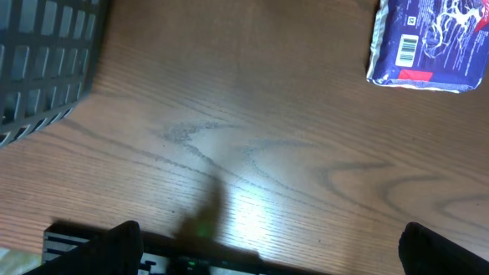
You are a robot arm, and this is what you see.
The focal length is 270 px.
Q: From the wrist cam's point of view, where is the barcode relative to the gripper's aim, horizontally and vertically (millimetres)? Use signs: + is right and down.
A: [153, -42]
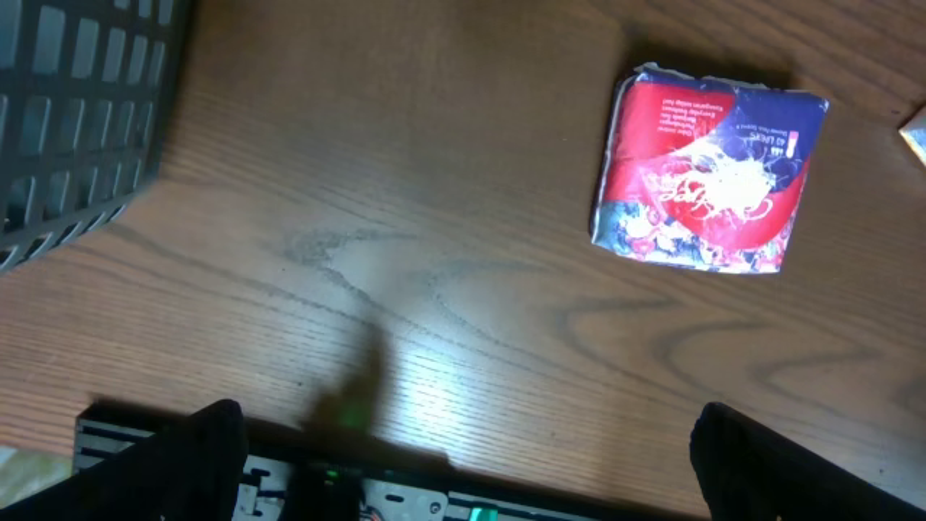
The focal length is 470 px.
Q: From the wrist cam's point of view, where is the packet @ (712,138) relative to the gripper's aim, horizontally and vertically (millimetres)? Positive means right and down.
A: [158, -12]
